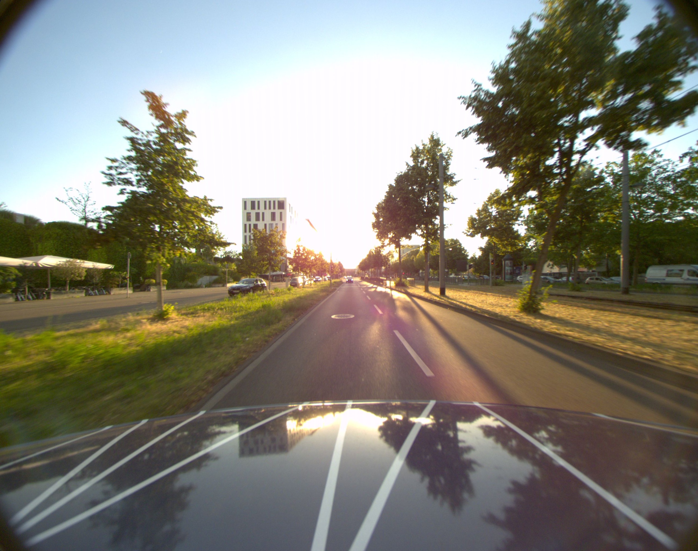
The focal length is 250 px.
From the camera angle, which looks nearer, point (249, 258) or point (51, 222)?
point (51, 222)

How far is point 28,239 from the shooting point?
23.4 meters

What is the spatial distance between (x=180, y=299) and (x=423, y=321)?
17735 millimetres

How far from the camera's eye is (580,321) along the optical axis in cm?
728

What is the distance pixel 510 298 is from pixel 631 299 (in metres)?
6.31

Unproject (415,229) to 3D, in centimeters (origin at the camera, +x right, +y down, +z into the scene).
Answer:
(443, -327, 1664)

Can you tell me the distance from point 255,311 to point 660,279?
129ft

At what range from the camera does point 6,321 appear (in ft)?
30.4

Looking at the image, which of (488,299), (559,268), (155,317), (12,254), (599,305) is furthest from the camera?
(559,268)

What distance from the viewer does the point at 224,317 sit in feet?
30.4

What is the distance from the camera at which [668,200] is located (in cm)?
2700

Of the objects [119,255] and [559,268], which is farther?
[559,268]

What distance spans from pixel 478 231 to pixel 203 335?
1167 inches

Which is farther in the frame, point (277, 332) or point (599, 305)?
point (599, 305)

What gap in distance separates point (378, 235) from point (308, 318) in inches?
852

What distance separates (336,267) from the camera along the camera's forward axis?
7938 centimetres

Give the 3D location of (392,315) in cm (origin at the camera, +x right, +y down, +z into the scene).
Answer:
(168, 150, 969)

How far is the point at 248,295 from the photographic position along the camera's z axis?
1691 cm

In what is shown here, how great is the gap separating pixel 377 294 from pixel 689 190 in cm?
3328

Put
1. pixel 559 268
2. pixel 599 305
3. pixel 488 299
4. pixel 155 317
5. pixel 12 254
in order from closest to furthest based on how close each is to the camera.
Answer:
pixel 155 317 → pixel 599 305 → pixel 488 299 → pixel 12 254 → pixel 559 268

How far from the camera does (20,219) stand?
23.4 metres

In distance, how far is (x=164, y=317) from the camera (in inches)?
310

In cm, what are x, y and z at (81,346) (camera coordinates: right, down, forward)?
(-569, 145, 518)
